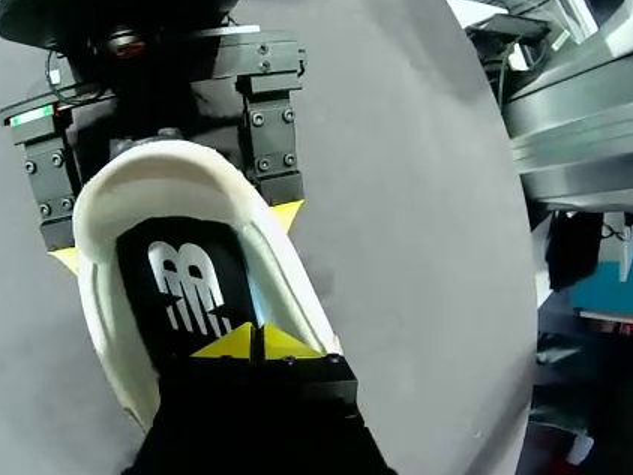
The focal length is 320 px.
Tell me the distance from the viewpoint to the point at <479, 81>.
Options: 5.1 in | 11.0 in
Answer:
11.0 in
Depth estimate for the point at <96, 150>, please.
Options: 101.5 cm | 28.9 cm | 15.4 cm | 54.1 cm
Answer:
15.4 cm
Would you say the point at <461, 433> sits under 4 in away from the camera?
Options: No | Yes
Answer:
No
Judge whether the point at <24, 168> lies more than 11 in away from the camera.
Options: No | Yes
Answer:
No
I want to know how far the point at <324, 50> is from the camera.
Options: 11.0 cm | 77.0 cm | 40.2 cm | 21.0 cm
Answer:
21.0 cm
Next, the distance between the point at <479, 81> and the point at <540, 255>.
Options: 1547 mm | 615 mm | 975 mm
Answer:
615 mm
